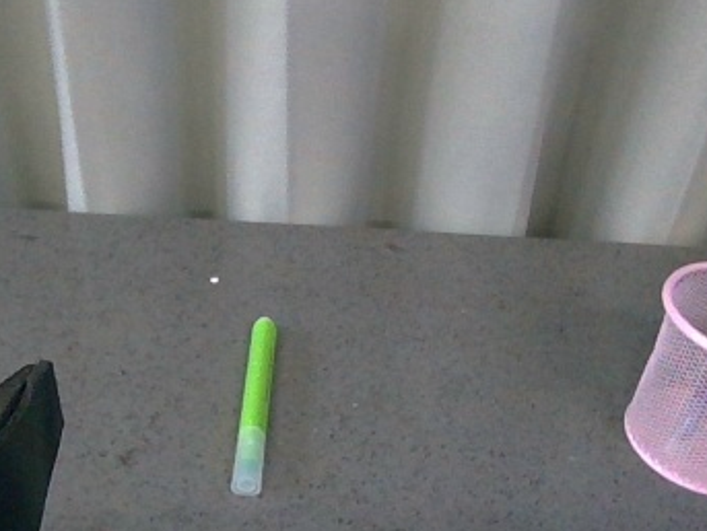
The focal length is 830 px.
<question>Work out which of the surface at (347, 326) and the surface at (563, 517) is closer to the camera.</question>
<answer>The surface at (563, 517)</answer>
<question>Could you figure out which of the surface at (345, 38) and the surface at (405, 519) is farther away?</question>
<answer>The surface at (345, 38)</answer>
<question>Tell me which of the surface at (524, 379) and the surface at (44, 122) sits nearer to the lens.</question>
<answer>The surface at (524, 379)</answer>
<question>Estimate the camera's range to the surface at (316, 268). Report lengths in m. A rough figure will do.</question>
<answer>0.61 m</answer>
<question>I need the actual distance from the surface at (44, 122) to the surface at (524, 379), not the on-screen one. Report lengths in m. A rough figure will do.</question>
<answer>0.41 m</answer>
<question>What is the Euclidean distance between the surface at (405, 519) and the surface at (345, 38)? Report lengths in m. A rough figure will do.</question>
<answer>0.33 m</answer>
